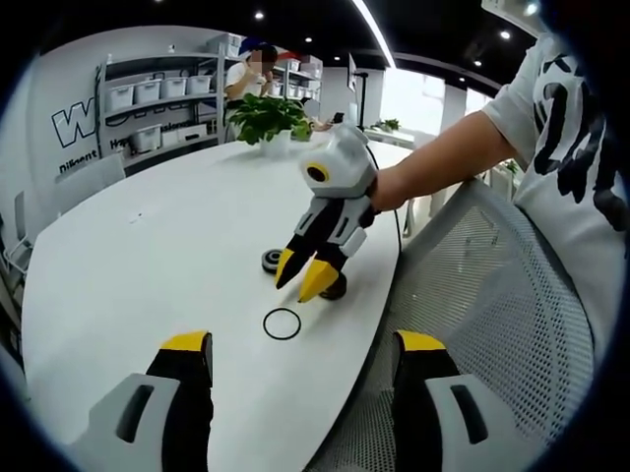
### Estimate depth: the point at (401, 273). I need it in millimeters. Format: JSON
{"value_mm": 344}

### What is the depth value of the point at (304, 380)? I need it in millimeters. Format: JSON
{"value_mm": 176}

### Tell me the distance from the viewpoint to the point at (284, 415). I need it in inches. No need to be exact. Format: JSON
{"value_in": 6}

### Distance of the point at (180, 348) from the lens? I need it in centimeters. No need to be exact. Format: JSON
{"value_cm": 8}

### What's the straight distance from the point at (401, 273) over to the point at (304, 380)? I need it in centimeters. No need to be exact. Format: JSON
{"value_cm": 25}

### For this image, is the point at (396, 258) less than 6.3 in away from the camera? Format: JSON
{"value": false}

